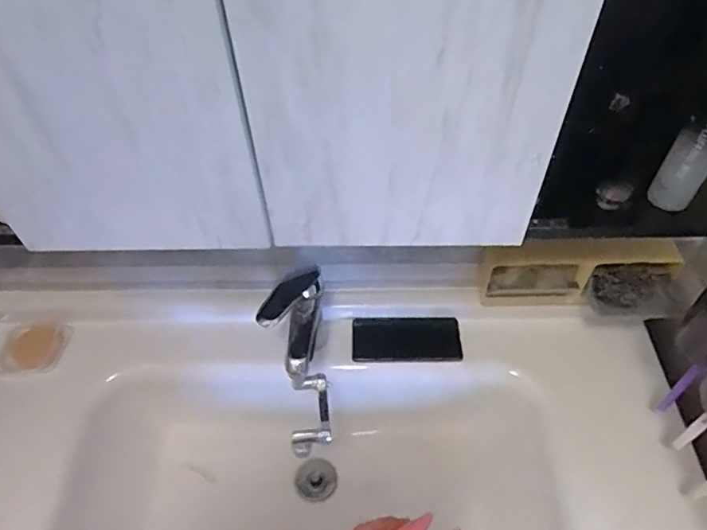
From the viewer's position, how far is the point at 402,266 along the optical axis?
2.523ft

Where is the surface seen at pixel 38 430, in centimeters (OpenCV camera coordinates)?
(-44.1, 23.1, 74.0)

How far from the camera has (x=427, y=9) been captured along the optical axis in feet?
1.130

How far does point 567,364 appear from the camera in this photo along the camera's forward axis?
0.736m

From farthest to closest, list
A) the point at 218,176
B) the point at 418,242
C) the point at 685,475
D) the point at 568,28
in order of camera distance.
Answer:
the point at 685,475 > the point at 418,242 > the point at 218,176 > the point at 568,28

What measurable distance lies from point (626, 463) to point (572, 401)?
96 millimetres

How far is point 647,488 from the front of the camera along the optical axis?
0.658 metres

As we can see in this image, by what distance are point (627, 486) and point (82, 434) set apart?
2.425 ft

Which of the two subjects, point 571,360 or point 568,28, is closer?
point 568,28

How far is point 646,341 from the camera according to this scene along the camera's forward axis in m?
0.772

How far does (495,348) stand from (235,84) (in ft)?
1.834

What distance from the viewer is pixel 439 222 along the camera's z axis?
0.500 metres

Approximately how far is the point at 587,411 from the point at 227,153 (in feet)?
1.901

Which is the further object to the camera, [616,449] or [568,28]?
[616,449]

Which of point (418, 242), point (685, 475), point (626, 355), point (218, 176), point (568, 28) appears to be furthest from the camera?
point (626, 355)

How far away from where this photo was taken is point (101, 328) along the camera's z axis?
82.1 cm

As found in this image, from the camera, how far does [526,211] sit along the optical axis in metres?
0.482

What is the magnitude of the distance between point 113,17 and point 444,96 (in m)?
0.230

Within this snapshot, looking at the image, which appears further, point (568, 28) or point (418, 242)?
point (418, 242)

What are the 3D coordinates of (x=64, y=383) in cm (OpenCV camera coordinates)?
(-42.0, 17.2, 76.8)

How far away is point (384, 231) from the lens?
0.508 meters

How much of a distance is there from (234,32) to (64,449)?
66.1cm

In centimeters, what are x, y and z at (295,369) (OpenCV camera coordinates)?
(-7.0, 12.7, 64.3)
